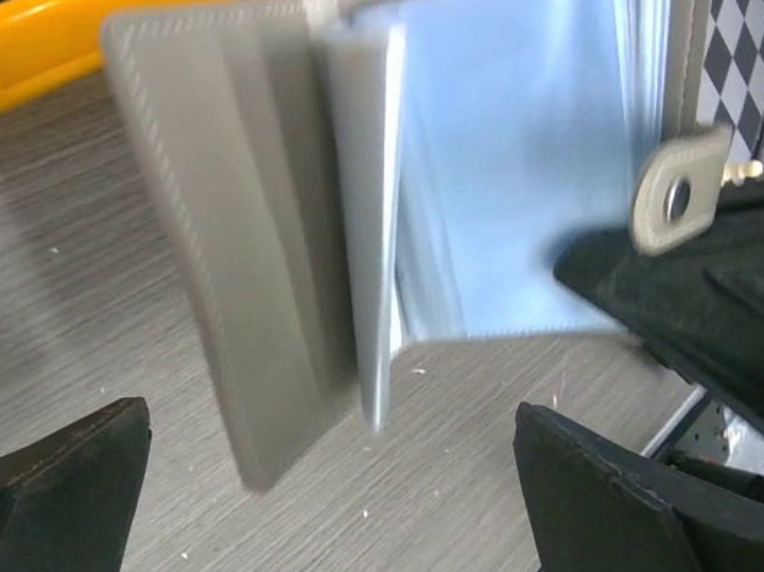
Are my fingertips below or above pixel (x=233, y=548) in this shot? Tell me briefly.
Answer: In the shot, the fingertips are above pixel (x=233, y=548).
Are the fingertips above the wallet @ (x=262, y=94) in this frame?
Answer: No.
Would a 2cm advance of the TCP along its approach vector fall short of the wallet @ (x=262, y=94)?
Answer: Yes.
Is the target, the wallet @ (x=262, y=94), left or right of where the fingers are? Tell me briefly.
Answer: From the hand's current position, the wallet @ (x=262, y=94) is to the left.
